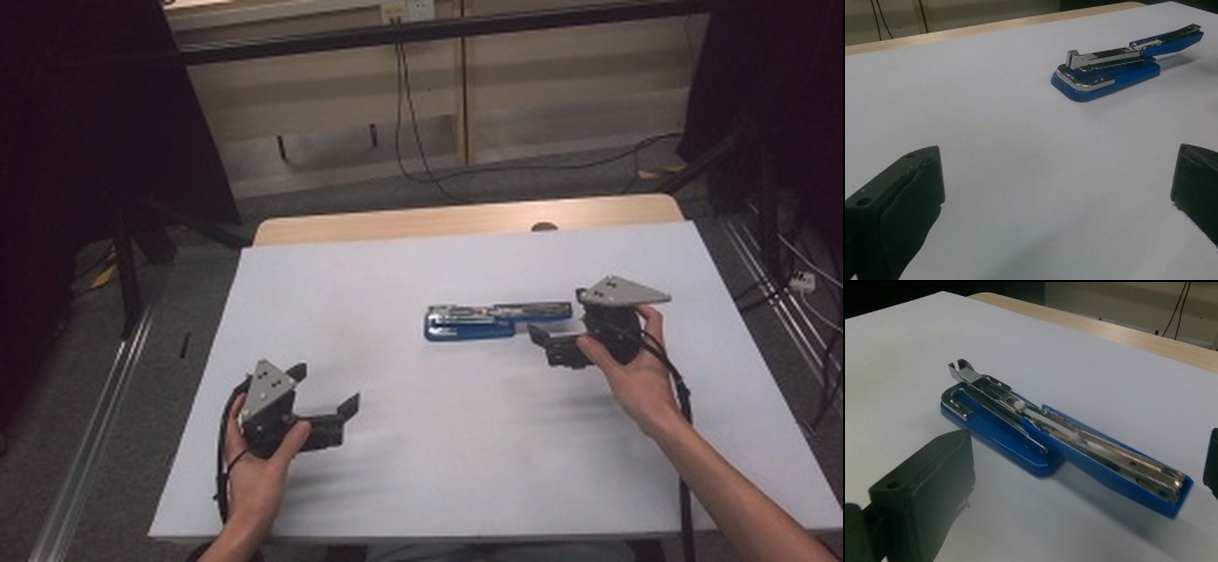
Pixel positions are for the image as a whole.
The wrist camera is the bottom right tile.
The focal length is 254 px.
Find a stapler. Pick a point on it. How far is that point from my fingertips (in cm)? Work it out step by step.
Where the fingertips would meet: at (1086, 436), depth ≈ 11.2 cm
Stapler: at (1052, 436), depth ≈ 16.8 cm
Ahead = object depth - fingertip depth = 16.8 - 11.2 = 5.6 cm
Right of the fingertips ≈ -1.7 cm
Down from the fingertips ≈ 0.3 cm
Total distance = sqrt(ahead^2 + right^2 + down^2) = sqrt(5.6^2 + (-1.7)^2 + 0.3^2) = 5.9 cm
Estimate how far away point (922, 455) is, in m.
0.070
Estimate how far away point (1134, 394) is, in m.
0.252
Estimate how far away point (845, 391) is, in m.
0.264
